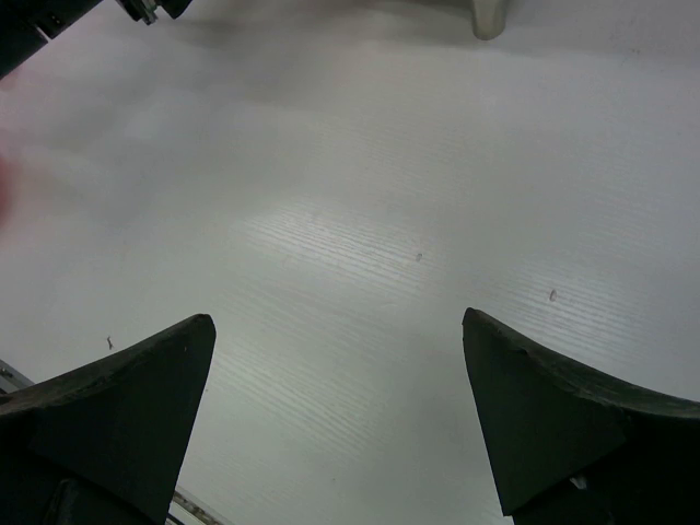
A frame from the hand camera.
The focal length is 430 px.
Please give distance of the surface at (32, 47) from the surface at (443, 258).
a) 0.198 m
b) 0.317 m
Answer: b
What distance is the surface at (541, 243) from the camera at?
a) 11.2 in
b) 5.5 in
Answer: a
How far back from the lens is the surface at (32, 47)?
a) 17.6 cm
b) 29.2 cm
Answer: b
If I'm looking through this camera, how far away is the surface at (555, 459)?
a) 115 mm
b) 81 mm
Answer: b
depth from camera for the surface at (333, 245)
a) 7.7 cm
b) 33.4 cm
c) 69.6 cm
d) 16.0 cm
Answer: b
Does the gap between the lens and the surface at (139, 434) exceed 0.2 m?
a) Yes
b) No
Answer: b
